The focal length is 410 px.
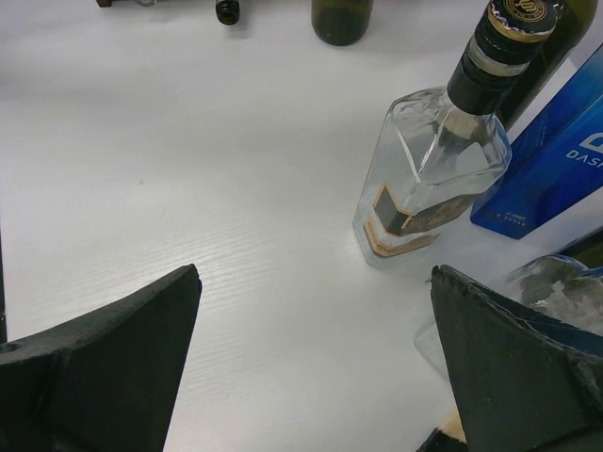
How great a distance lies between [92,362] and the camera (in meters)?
0.081

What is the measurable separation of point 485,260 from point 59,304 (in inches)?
16.68

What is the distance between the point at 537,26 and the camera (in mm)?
161

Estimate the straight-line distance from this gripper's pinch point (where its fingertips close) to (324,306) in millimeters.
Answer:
255

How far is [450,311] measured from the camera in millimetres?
125

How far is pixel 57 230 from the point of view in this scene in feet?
1.379

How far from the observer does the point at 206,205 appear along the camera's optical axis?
432 millimetres

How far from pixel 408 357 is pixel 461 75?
27.0 cm

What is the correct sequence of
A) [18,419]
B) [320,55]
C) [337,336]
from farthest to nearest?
[320,55], [337,336], [18,419]

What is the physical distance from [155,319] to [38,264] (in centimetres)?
36.8

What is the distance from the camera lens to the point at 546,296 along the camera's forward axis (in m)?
0.202

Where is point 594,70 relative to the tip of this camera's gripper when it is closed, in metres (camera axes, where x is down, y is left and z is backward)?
(-0.121, -0.190, -0.111)

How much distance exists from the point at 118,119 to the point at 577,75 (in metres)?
0.447

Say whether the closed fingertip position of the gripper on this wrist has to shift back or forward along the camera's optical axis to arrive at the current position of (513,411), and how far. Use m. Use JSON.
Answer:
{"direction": "back", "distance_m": 0.064}

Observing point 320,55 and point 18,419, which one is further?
point 320,55

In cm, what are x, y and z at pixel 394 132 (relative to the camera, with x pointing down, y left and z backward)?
(-5.8, -5.8, -25.2)

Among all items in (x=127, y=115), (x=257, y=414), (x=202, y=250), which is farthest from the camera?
(x=127, y=115)

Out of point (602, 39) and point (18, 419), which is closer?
point (18, 419)

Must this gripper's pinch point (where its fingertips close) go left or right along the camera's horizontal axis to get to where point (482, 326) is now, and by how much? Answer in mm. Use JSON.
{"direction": "right", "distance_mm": 41}

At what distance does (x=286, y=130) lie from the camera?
1.535ft

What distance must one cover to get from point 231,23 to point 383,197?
33.5cm

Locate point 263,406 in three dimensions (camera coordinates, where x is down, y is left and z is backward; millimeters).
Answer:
(161, 34, -362)

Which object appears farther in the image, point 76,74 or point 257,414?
point 76,74

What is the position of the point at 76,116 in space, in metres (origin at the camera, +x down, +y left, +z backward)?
(-0.124, 0.254, -0.470)

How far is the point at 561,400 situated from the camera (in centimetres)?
6.9

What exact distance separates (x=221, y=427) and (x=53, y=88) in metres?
0.420

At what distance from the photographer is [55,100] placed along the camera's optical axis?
478 millimetres
